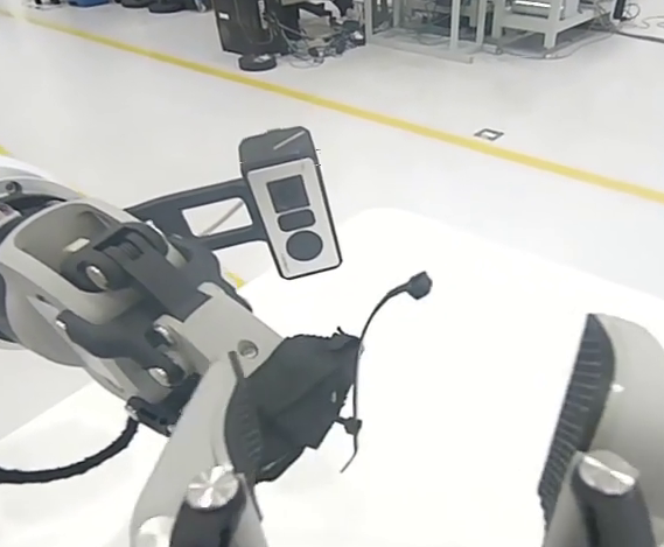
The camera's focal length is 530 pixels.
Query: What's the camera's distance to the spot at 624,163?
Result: 2.337 m.
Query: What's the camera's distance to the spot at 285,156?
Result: 0.247 m.
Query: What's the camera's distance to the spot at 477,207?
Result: 2.125 m.
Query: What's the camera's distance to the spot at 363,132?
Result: 2.832 m.
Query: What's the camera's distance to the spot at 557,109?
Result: 2.931 m.
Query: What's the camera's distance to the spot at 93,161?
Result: 2.683 m.
